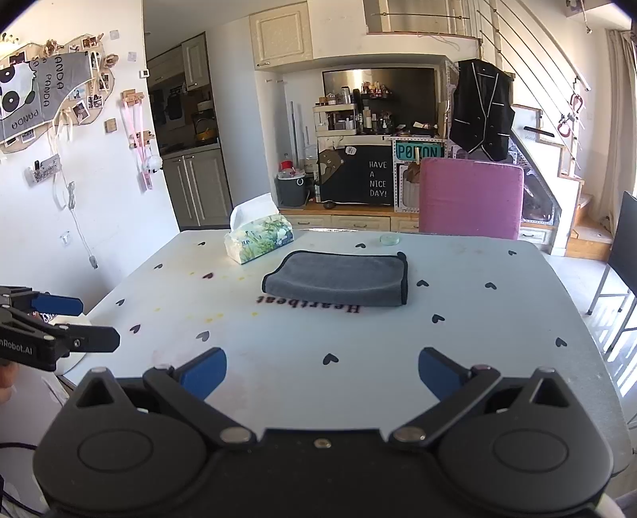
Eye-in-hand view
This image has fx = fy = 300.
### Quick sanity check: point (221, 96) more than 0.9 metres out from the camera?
Yes

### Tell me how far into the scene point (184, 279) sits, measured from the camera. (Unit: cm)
72.0 centimetres

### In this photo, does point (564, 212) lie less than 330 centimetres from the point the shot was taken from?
Yes

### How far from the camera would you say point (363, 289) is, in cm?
57.5 centimetres

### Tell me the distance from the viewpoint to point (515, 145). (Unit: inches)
65.3 inches

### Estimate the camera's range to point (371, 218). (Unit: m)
2.328 metres

